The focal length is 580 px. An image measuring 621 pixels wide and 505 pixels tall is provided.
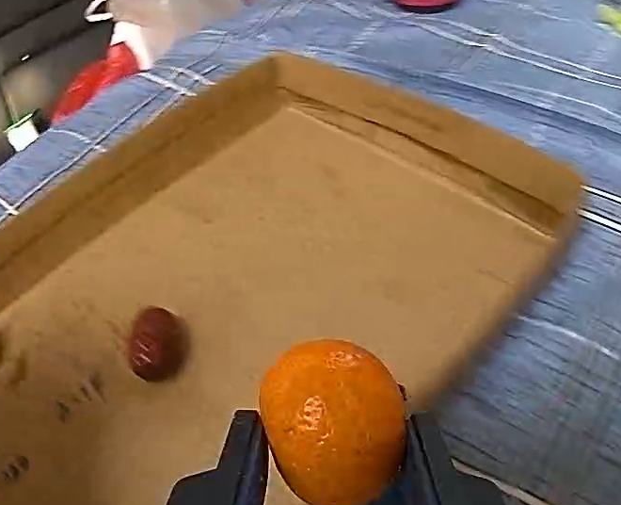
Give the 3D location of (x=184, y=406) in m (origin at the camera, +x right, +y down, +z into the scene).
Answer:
(-0.050, 0.060, 0.218)

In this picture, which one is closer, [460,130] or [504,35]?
[460,130]

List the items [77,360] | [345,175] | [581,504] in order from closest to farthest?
[581,504]
[77,360]
[345,175]

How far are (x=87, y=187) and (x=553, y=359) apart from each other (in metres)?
0.241

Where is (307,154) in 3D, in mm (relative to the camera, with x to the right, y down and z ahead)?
(-2, -54, 317)

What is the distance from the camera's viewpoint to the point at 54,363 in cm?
24.3

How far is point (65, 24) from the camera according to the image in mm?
984

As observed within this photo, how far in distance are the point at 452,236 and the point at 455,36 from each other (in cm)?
20.2

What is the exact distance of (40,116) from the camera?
997mm

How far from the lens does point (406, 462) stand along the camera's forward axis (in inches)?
4.26

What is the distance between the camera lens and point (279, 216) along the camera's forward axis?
0.935 ft

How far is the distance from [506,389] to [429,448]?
0.383 ft

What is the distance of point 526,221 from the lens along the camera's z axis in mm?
256

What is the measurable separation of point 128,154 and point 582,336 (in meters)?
0.241

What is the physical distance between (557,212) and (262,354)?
0.142m

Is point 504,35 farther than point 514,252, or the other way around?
point 504,35

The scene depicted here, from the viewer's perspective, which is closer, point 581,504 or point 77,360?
point 581,504

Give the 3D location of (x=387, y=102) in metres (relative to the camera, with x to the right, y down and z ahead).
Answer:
(0.039, -0.077, 0.288)

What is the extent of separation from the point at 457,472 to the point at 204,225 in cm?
21.9

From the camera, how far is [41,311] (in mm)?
268

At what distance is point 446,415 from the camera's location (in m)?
0.202

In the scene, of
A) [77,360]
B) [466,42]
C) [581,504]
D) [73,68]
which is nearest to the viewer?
[581,504]

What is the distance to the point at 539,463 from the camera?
18.2 centimetres
